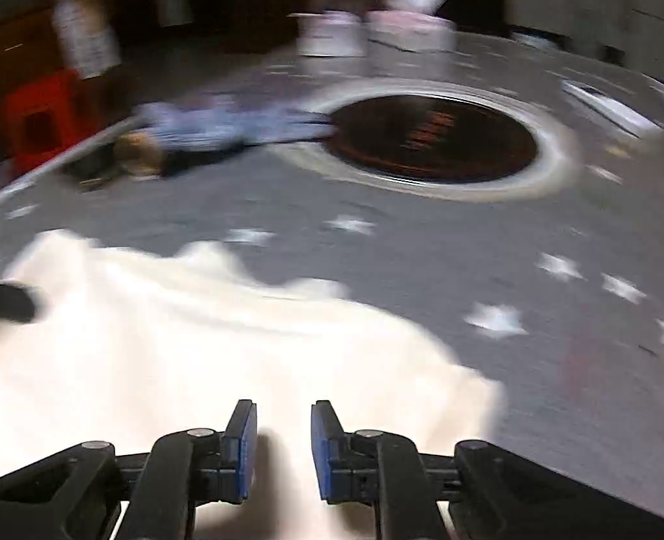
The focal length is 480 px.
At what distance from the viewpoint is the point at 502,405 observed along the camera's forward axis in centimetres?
20.7

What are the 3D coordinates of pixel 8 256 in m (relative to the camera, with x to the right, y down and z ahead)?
(-0.252, -0.014, 0.313)

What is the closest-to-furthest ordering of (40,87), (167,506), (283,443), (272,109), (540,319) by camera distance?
(167,506) < (283,443) < (540,319) < (272,109) < (40,87)

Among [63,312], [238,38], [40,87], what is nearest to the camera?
[63,312]

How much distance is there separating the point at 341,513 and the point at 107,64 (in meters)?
2.409

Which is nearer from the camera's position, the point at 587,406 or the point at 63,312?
the point at 587,406

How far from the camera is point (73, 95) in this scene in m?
1.710

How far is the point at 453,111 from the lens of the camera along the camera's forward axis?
1.689ft

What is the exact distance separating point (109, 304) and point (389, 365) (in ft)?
0.476

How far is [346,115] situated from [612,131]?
1.063ft

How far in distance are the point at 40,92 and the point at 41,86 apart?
25 mm

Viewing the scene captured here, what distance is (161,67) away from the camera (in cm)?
352.1

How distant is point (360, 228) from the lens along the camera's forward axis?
1.056ft

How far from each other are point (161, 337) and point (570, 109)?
556mm

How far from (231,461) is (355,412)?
0.317ft

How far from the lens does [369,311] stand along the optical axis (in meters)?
0.223

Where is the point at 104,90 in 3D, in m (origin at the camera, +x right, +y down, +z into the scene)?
(-1.091, -0.901, 2.042)

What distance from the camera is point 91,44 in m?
1.853

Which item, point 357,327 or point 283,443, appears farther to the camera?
point 357,327

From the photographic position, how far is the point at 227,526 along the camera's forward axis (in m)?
0.143

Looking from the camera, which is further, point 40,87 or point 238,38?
point 238,38

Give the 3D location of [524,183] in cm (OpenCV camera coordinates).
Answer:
(16.3, -7.3, 37.6)

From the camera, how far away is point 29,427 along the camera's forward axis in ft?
0.586
